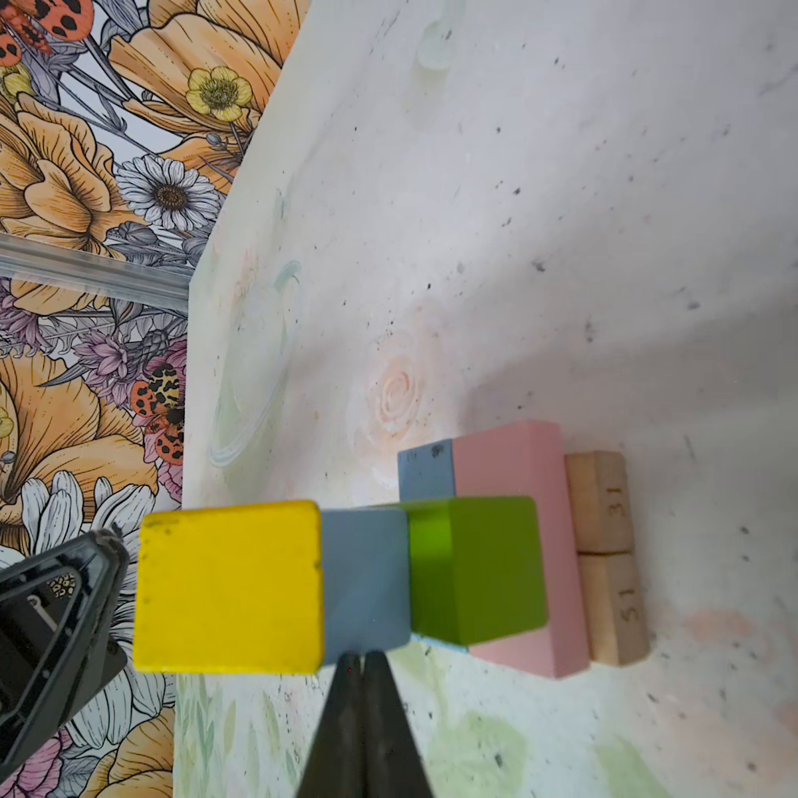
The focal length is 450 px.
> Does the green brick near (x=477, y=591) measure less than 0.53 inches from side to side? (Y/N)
N
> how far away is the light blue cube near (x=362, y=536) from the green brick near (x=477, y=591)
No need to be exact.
1 inch
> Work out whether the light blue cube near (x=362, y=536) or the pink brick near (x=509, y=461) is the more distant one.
The pink brick
